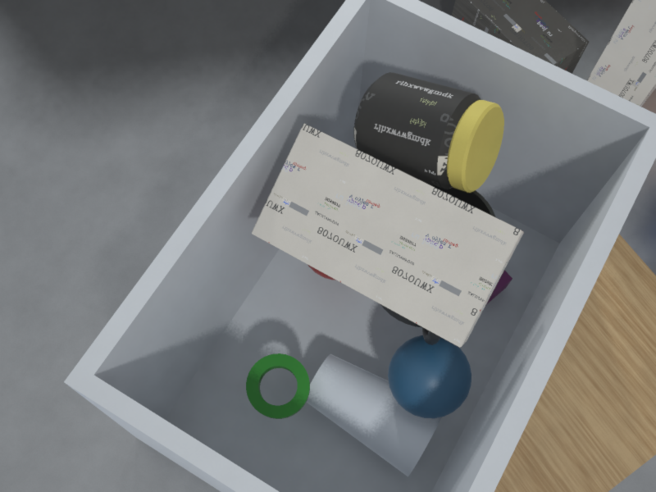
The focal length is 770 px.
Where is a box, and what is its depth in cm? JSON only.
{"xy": [386, 234], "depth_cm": 53.5}
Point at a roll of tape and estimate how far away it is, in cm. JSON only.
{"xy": [264, 368], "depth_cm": 63.3}
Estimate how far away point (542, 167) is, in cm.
67.3
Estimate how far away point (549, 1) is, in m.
0.883
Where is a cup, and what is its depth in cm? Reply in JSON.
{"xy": [370, 412], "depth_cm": 63.3}
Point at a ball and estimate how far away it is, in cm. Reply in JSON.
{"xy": [430, 377], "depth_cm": 58.8}
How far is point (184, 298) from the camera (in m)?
0.567
